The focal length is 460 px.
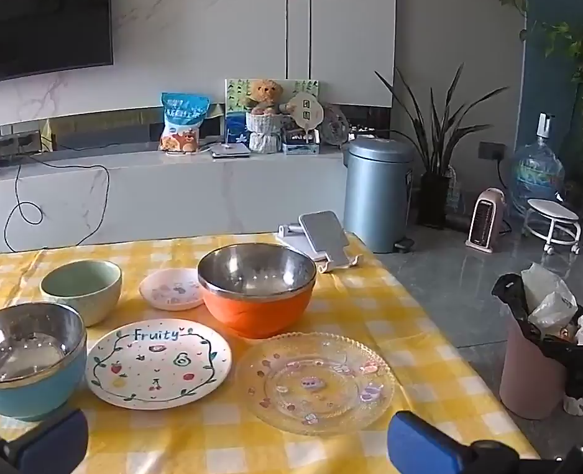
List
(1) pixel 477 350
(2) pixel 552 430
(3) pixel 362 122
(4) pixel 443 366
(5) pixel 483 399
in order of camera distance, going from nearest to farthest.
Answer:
(5) pixel 483 399 → (4) pixel 443 366 → (2) pixel 552 430 → (1) pixel 477 350 → (3) pixel 362 122

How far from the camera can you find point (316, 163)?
5.821ft

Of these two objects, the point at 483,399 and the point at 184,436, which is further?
the point at 483,399

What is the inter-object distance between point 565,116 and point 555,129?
116 millimetres

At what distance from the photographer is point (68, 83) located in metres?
1.642

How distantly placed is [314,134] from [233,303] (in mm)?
1501

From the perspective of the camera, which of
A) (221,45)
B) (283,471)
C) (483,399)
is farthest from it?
(221,45)

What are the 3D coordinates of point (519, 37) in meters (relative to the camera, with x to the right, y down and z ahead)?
(1.160, -1.036, 2.001)

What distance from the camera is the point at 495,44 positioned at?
1998 mm

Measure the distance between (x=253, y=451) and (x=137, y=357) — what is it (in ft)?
0.530

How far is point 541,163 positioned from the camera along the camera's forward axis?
2.021 m

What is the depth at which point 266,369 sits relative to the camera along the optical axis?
424 millimetres

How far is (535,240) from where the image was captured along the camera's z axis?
77.87 inches

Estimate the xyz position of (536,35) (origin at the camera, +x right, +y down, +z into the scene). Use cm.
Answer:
(126.2, -105.8, 198.6)

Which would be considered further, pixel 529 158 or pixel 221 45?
pixel 529 158

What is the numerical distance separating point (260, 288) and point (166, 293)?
127 mm

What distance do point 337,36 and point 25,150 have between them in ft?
4.506

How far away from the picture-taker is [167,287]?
569 millimetres

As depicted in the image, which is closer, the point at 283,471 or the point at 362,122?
the point at 283,471

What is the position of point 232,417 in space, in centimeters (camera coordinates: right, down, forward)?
(-4.9, 15.1, 37.0)

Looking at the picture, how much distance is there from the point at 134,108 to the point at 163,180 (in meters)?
0.392

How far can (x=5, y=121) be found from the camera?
5.315 feet

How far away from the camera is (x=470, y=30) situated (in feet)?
6.407
